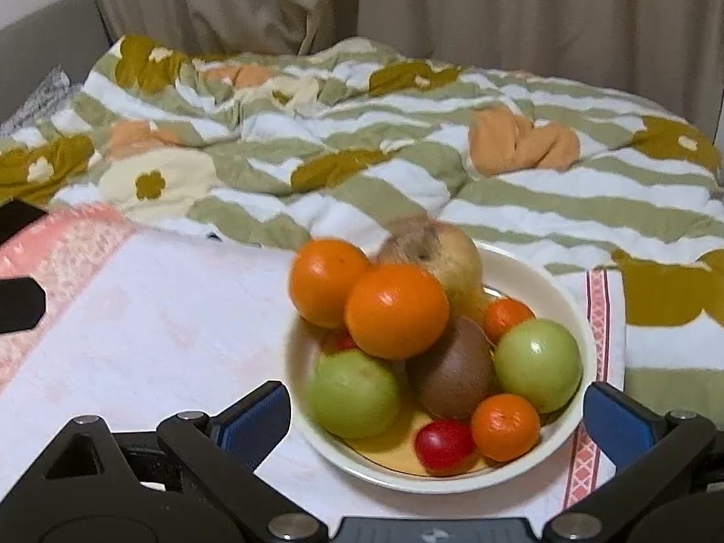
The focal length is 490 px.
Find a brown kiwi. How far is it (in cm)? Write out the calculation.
Position in the image: (450, 378)
Opposite edges: (421, 404), (488, 343)
Size in pixels = sqrt((488 - 421)**2 + (404 - 343)**2) = 91 px
Physical size ~ 5.3 cm
Depth = focal length * physical size / size in pixels = 490 * 5.3 / 91 = 28.5 cm
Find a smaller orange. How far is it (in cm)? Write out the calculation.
Position in the image: (503, 424)
Opposite edges: (474, 442), (536, 411)
Size in pixels = sqrt((536 - 474)**2 + (442 - 411)**2) = 69 px
Physical size ~ 3.7 cm
Depth = focal length * physical size / size in pixels = 490 * 3.7 / 69 = 26.3 cm
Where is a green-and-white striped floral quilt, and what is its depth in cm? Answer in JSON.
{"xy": [650, 191], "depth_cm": 77.1}
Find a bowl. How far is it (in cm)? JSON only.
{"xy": [507, 276], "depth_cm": 35.6}
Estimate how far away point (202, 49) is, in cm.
136.6
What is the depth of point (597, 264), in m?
0.584
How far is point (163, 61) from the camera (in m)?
1.031
